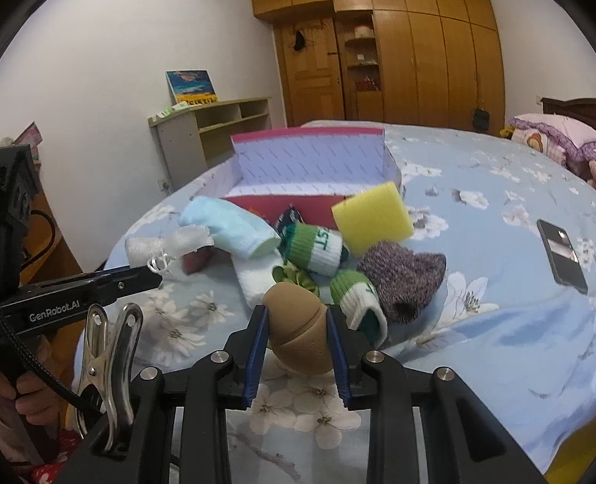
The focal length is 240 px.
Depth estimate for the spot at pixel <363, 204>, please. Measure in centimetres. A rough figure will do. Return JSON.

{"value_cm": 21}

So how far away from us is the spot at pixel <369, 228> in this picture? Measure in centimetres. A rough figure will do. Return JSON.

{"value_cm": 22}

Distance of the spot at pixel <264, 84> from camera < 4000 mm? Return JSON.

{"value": true}

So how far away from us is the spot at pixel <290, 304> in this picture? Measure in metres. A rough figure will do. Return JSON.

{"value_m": 0.12}

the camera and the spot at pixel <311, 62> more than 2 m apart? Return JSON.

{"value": true}

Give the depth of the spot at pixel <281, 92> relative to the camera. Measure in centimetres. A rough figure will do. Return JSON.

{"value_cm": 301}

